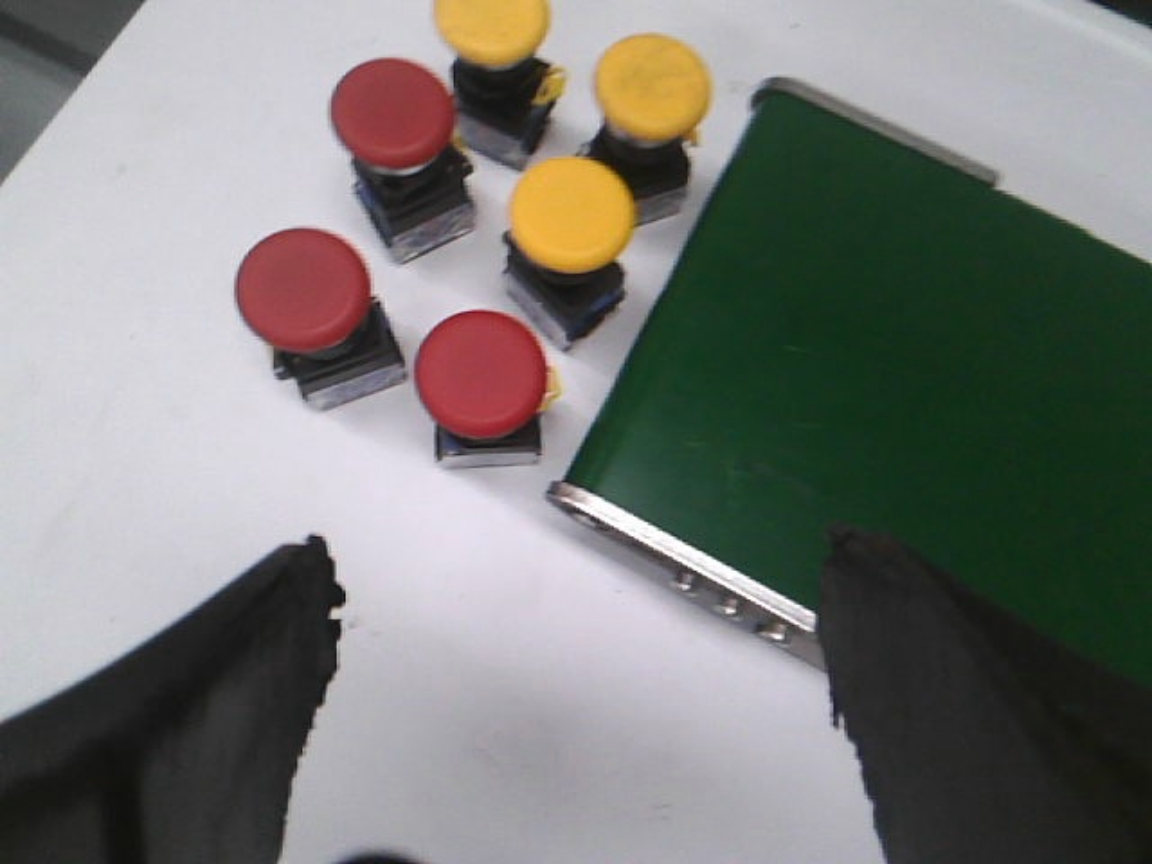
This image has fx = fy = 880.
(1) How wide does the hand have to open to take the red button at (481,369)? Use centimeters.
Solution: 3.7 cm
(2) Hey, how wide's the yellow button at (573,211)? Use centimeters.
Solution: 3.7 cm
